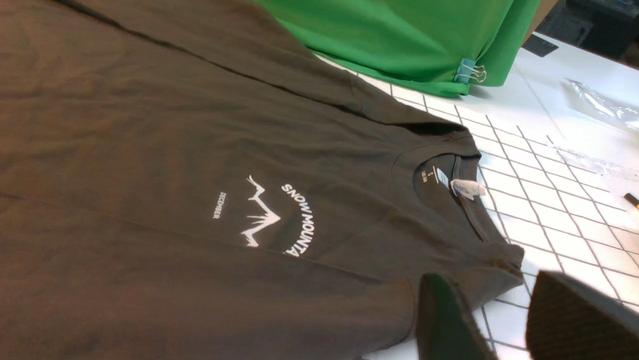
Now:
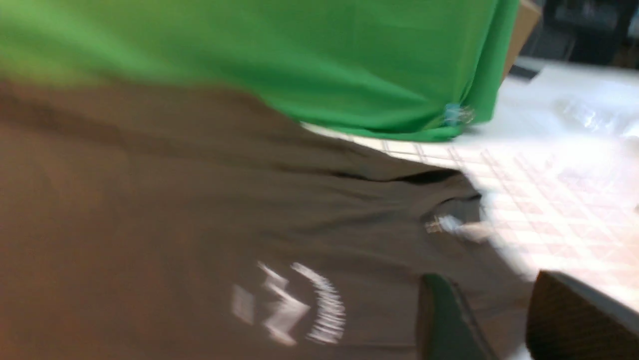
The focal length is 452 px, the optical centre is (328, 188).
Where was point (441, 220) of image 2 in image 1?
[438, 171]
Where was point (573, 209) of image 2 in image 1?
[567, 185]
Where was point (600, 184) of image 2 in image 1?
[596, 167]
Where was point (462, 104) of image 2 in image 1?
[477, 62]
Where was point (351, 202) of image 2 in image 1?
[349, 137]
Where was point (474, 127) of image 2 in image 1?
[483, 89]
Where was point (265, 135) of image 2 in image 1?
[270, 53]
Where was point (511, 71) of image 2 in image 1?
[528, 40]
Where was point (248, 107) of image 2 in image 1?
[257, 21]
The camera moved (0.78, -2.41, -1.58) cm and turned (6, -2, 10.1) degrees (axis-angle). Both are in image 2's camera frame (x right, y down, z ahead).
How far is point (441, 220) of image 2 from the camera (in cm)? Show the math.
In image 1: (438, 171)
Lens distortion: small
With the camera's turn undone = (438, 171) rotated by (-6, 2, -10.1) degrees = (454, 198)
Shift in y = 198 - 220 = -22 px
Pixels from centre = 198 - 188 = 10 px
Depth = (focal length * move down - pixels from centre * move ahead) / shift = (452 * (-2.41) - 10 * (-1.58)) / (-22) = (-1089.32 - (-15.8)) / (-22) = -1073.52 / (-22) = 48.8 cm
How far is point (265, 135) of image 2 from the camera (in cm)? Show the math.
In image 1: (270, 53)
Lens distortion: small
With the camera's turn undone = (270, 53) rotated by (-6, 2, -10.1) degrees = (269, 114)
Shift in y = 114 - 135 = -21 px
Pixels from centre = 114 - 188 = -74 px
Depth = (focal length * move down - pixels from centre * move ahead) / shift = (452 * (-2.41) - (-74) * (-1.58)) / (-21) = (-1089.32 - 116.92) / (-21) = -1206.24 / (-21) = 57.4 cm
